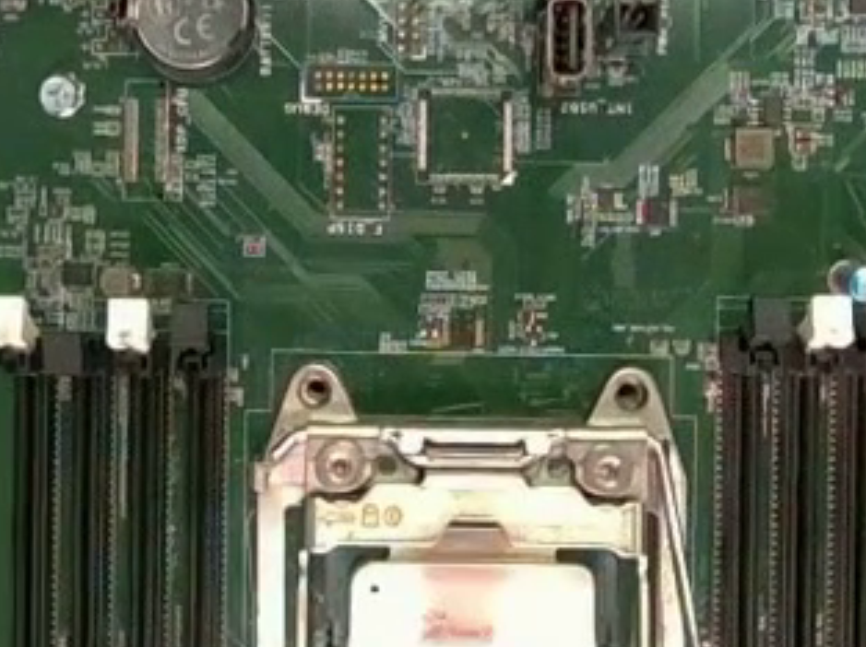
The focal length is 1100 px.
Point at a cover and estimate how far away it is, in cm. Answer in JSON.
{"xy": [474, 465], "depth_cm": 18.8}
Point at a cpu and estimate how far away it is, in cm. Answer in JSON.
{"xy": [399, 637], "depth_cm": 18.6}
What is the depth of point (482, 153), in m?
0.196
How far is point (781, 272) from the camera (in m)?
0.195
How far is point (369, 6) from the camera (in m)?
0.196
